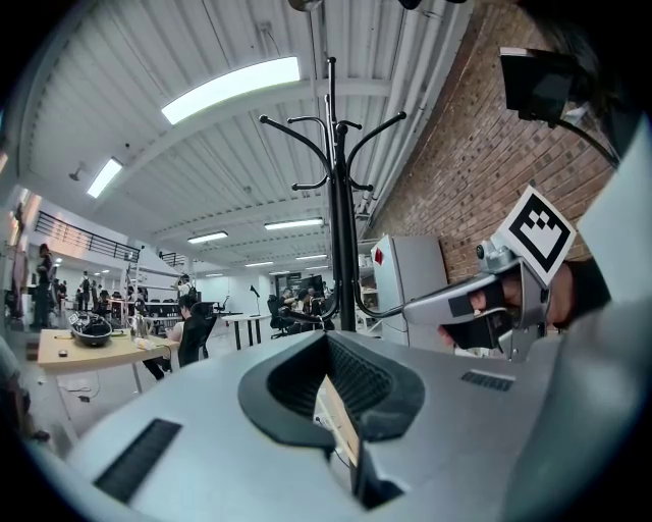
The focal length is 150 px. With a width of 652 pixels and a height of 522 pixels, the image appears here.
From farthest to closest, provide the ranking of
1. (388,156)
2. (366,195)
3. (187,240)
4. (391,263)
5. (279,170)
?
1. (187,240)
2. (366,195)
3. (279,170)
4. (388,156)
5. (391,263)

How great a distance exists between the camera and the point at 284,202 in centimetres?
289.4

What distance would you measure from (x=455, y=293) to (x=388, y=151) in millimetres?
2189

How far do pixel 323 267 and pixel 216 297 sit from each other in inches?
129.19

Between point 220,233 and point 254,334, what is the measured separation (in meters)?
2.29

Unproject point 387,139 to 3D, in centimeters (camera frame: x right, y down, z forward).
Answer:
(72.4, -141.9, 146.0)

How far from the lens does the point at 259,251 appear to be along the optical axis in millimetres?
4098

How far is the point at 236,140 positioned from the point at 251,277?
352.7 cm

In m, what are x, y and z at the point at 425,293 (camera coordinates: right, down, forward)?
(0.870, 0.291, 1.195)

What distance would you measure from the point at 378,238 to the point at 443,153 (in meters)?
2.24

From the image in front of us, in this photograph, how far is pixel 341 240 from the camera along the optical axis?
1.051 feet

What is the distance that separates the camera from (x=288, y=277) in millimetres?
4234

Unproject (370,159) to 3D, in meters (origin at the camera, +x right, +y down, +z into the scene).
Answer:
(0.673, -1.522, 2.041)

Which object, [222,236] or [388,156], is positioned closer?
[388,156]

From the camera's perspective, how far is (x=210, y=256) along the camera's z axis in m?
3.82

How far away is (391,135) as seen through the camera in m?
1.40

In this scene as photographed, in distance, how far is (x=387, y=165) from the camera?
179.0 cm

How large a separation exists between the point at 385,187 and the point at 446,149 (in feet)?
3.83

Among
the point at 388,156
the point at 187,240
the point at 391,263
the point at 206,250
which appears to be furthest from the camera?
the point at 206,250

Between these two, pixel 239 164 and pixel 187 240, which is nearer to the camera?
pixel 239 164

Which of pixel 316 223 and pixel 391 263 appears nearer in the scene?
pixel 391 263

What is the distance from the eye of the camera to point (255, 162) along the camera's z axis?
6.074 feet

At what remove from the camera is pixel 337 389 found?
8.9 centimetres
